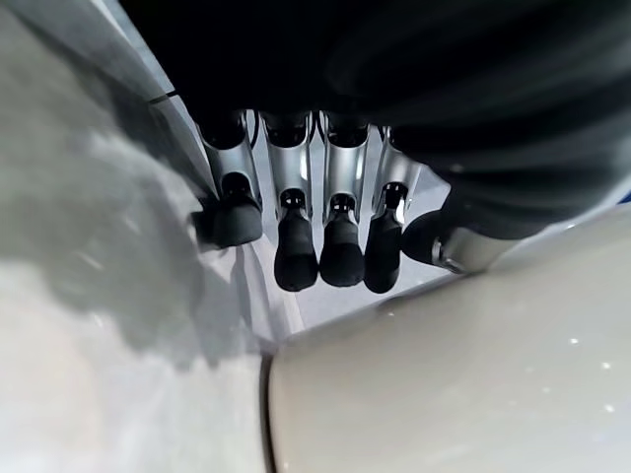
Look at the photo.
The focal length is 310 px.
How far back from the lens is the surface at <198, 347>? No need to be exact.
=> 10 centimetres
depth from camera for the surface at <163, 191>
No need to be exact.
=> 9 centimetres
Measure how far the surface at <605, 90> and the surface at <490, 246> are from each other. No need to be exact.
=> 5 centimetres
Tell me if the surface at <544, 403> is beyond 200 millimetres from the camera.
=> No
